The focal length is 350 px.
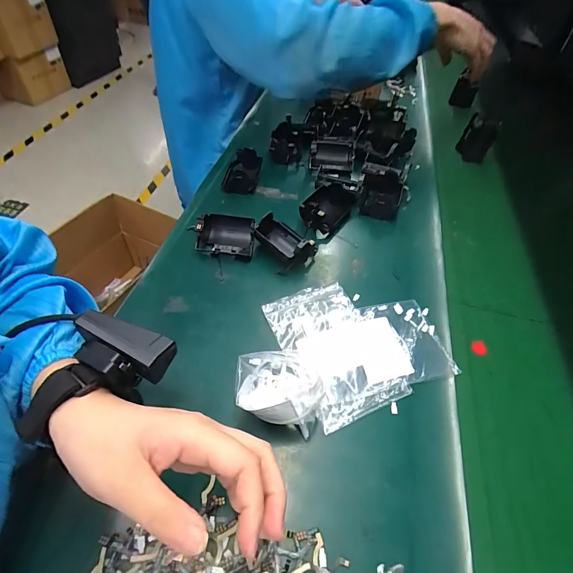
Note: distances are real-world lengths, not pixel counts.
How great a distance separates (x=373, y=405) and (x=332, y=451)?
0.058 meters

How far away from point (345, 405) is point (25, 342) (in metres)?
0.263

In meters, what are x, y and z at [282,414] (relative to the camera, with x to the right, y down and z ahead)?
(-0.003, 0.102, 0.279)

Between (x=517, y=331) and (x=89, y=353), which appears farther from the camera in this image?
(x=517, y=331)

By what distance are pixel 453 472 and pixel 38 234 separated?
43.8cm

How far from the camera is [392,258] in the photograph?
1.491 ft

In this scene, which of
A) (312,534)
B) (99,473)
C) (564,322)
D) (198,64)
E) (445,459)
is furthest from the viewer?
(198,64)

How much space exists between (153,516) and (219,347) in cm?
19.1

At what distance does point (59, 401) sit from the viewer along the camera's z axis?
0.724ft

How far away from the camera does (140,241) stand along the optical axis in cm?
130.0

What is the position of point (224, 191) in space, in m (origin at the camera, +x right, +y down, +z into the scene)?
(-0.096, -0.146, 0.541)

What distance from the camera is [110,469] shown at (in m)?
0.188

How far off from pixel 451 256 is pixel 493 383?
0.182m

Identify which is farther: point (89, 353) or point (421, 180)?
point (421, 180)

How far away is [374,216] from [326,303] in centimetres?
17.8

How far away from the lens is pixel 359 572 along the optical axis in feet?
0.823

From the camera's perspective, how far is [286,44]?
1.556ft

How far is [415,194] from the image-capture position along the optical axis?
55.2cm

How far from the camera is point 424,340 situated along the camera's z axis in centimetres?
37.5

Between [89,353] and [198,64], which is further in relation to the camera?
[198,64]

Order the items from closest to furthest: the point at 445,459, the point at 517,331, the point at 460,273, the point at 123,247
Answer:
1. the point at 445,459
2. the point at 517,331
3. the point at 460,273
4. the point at 123,247

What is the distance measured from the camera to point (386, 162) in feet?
1.901

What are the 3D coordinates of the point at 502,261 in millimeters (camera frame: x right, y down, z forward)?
(313, -36, 508)
